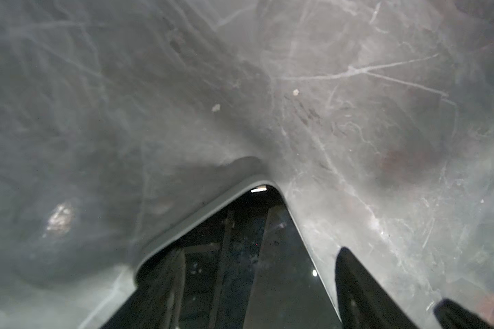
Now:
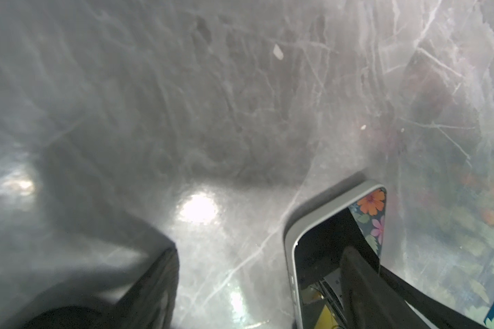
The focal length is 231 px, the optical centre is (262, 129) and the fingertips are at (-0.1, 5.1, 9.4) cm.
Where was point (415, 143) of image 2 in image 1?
[330, 102]
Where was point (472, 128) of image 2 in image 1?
[433, 57]
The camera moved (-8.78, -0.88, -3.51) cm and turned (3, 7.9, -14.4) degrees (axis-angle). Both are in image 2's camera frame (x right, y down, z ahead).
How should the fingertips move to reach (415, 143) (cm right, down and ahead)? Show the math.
In image 1: (330, 102)
Lens distortion: small
Without the rotation = (330, 102) rotated by (-3, -7.9, 14.4) degrees = (300, 128)
Shift in x = 300 - 415 = -115 px
Pixels from centre = 300 - 262 = 38 px
Depth = (focal length × move right - pixels from centre × move ahead) / shift = (231 × (-8.78) - 38 × (-3.51)) / (-115) = (-2028.18 - (-133.38)) / (-115) = -1894.8 / (-115) = 16.5 cm
Right of the camera = (x - centre x) × depth / focal length = (415 - 262) × 16.5 / 231 = 10.9 cm
Down from the camera = (y - centre y) × depth / focal length = (143 - 129) × 16.5 / 231 = 1.0 cm
From the fingertips = (right, down, depth) - fingertips = (10.9, 1.0, 16.5) - (-0.1, 5.1, 9.4) = (11.0, -4.1, 7.1) cm
Is that point where the fingertips would close? no
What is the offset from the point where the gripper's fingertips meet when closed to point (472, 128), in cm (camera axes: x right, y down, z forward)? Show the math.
In image 1: (433, 57)
Lens distortion: small
Without the rotation = (433, 57) rotated by (-3, -7.9, 14.4) degrees = (396, 112)
Shift in x = 396 - 472 = -76 px
Pixels from centre = 396 - 262 = 134 px
Depth = (focal length × move right - pixels from centre × move ahead) / shift = (231 × (-8.78) - 134 × (-3.51)) / (-76) = (-2028.18 - (-470.34)) / (-76) = -1557.84 / (-76) = 20.5 cm
Right of the camera ≈ 18.8 cm
Down from the camera ≈ -0.1 cm
From the fingertips = (right, down, depth) - fingertips = (18.8, -0.1, 20.5) - (-0.1, 5.1, 9.4) = (18.9, -5.2, 11.1) cm
Is that point where the fingertips would close? no
